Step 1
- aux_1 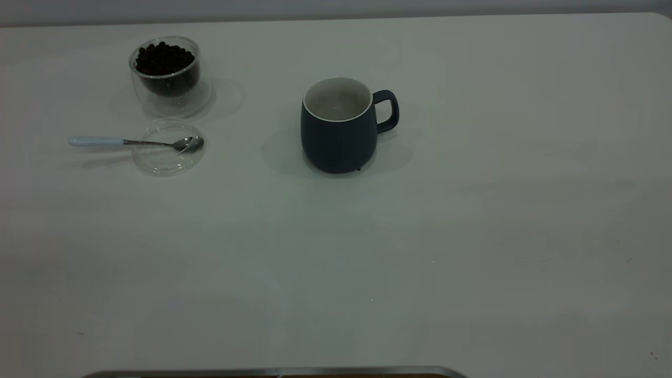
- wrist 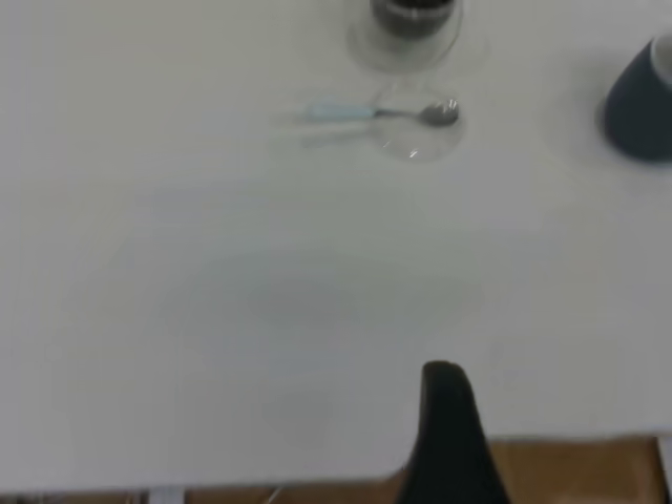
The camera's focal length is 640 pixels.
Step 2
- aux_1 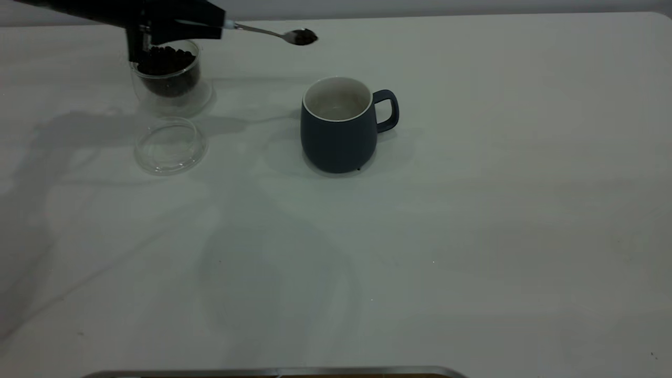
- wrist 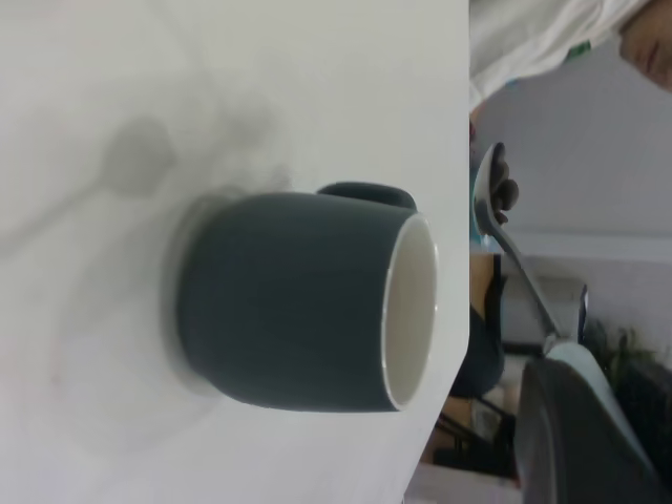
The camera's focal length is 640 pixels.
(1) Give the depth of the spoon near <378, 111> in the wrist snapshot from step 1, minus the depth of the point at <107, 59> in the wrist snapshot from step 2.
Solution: 36.3 cm
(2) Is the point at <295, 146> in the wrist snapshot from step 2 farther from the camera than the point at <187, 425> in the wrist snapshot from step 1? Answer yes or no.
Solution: no
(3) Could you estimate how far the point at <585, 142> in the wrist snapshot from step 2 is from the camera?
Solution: approximately 180.8 cm
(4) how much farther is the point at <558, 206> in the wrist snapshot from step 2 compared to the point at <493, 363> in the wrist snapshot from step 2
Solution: approximately 77.3 cm
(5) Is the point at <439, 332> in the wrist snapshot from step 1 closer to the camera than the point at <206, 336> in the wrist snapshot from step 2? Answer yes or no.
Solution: no
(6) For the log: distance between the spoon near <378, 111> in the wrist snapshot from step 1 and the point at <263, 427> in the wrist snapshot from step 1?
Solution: approximately 29.9 cm
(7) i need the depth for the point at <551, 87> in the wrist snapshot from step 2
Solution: approximately 174.4 cm
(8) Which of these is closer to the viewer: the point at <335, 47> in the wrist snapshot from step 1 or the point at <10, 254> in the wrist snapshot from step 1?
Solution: the point at <10, 254> in the wrist snapshot from step 1
